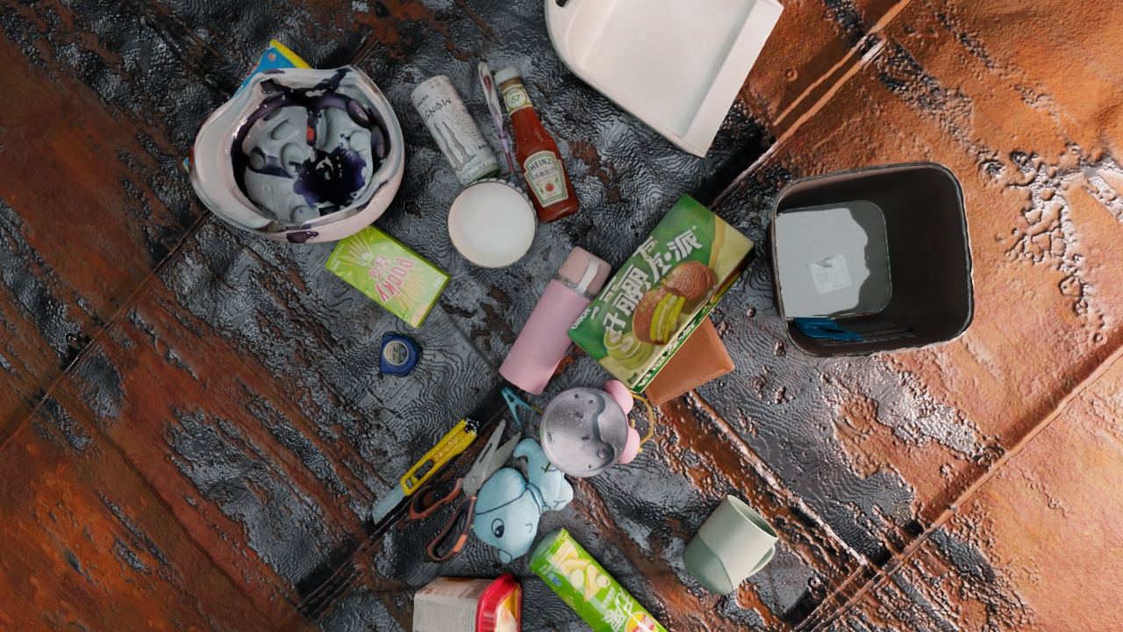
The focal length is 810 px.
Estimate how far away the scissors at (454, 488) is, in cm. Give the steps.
Edge pixels: (505, 420), (430, 557)
Real size parallel to the image plane ~ 21.5 cm
Apparent size = sqrt((505 - 430)**2 + (557 - 420)**2) = 156 px
Distance from the camera = focal length * real size / apparent size = 810 * 21.5 / 156 = 111.6 cm
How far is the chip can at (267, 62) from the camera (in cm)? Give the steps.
Edge pixels: (183, 163), (305, 61)
Real size parallel to the image plane ~ 21.7 cm
Apparent size = sqrt((305 - 183)**2 + (163 - 61)**2) = 159 px
Distance from the camera = focal length * real size / apparent size = 810 * 21.7 / 159 = 110.5 cm
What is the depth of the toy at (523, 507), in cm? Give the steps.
Edge pixels: (551, 463), (484, 542)
Real size parallel to the image plane ~ 14.1 cm
Apparent size = sqrt((551 - 484)**2 + (542 - 463)**2) = 104 px
Distance from the camera = focal length * real size / apparent size = 810 * 14.1 / 104 = 109.8 cm
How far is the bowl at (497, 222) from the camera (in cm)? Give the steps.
Edge pixels: (492, 178), (492, 268)
Real size parallel to the image plane ~ 11.9 cm
Apparent size = 268 - 178 = 90 px
Distance from the camera = focal length * real size / apparent size = 810 * 11.9 / 90 = 107.1 cm
